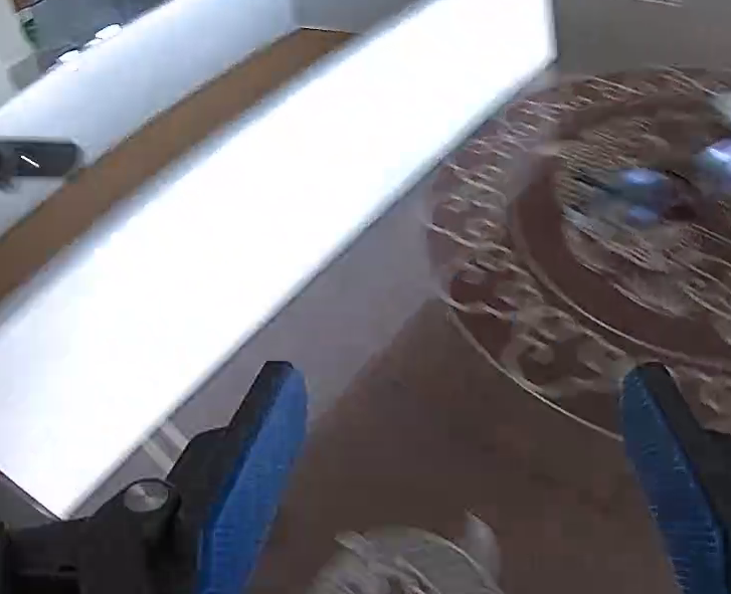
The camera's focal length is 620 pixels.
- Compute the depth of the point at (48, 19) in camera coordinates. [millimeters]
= 3505
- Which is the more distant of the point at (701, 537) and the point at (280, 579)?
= point at (280, 579)
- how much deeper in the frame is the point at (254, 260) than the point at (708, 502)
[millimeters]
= 205
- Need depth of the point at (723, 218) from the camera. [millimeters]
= 236
